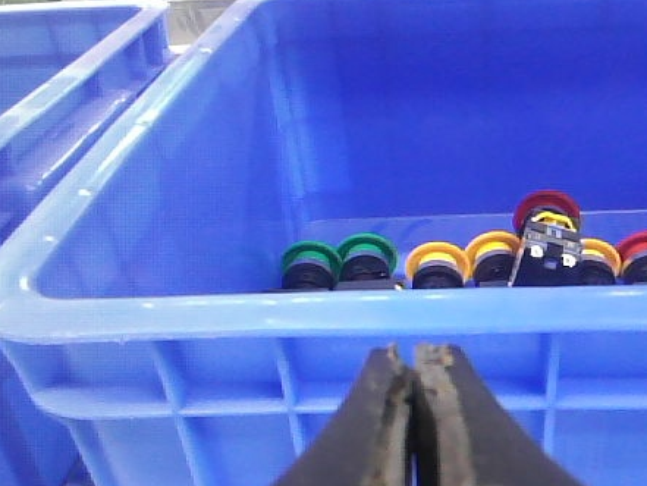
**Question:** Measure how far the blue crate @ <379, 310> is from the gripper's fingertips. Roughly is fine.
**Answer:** 6 centimetres.

